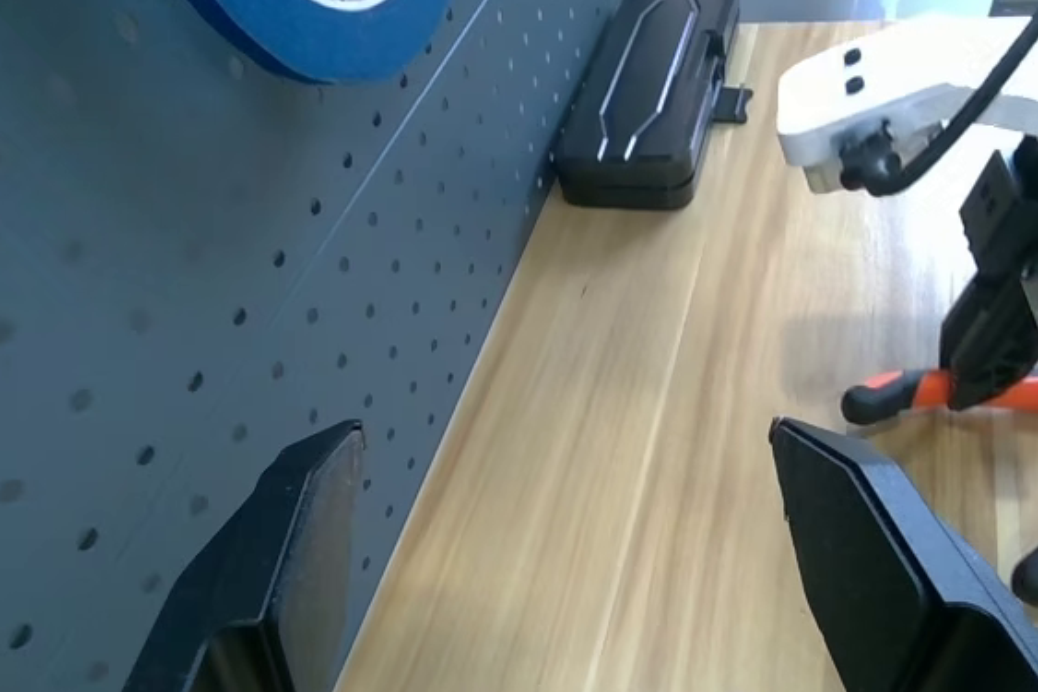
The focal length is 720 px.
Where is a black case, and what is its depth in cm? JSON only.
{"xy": [651, 96], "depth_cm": 43.2}
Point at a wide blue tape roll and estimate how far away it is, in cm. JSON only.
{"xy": [303, 34], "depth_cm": 17.9}
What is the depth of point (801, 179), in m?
0.427
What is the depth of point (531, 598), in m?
0.300
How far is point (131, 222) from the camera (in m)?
0.171
